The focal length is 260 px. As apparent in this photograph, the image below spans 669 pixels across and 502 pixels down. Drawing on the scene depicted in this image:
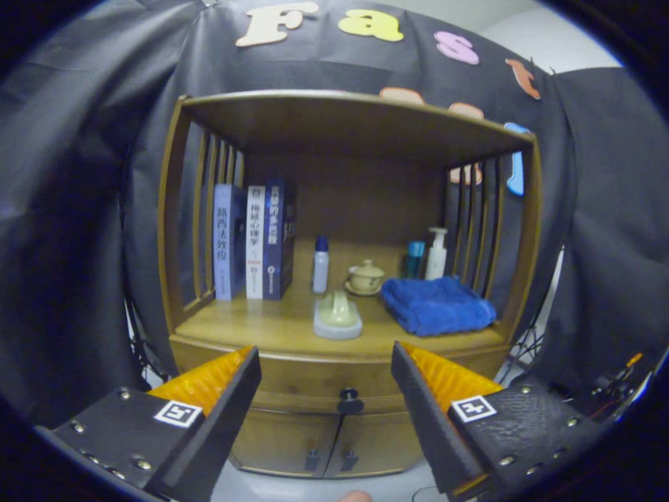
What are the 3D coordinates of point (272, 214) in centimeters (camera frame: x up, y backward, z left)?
(7.8, -46.9, 11.7)

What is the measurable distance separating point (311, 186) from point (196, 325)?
458mm

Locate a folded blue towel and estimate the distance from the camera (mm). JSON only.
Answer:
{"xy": [436, 305], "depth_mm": 382}

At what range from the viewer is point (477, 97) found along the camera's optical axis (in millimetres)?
625

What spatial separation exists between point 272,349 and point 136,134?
71.0 cm

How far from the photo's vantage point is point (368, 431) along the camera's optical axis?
1.122 feet

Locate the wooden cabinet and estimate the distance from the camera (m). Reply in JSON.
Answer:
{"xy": [172, 218], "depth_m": 0.299}

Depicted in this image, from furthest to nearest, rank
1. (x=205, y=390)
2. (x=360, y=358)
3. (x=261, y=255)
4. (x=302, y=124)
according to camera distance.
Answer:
(x=261, y=255), (x=302, y=124), (x=360, y=358), (x=205, y=390)

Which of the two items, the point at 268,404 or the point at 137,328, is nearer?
the point at 268,404

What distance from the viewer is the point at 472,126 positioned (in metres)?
0.301

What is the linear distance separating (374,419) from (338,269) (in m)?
0.430

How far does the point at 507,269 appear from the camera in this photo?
0.752 m

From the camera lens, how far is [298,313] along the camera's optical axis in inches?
17.41

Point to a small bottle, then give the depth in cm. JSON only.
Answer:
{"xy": [320, 266], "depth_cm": 55.6}

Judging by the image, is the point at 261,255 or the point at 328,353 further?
the point at 261,255

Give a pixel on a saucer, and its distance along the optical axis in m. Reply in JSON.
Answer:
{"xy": [358, 293], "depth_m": 0.562}

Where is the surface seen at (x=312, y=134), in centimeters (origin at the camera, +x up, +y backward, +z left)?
(25.3, -44.1, 4.1)

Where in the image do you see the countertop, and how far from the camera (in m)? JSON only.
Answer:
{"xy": [259, 325], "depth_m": 0.379}

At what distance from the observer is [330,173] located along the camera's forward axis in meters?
0.629

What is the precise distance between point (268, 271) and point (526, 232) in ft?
1.561

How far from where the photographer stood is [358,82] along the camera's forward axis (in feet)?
1.936

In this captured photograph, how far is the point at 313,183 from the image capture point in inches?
24.81
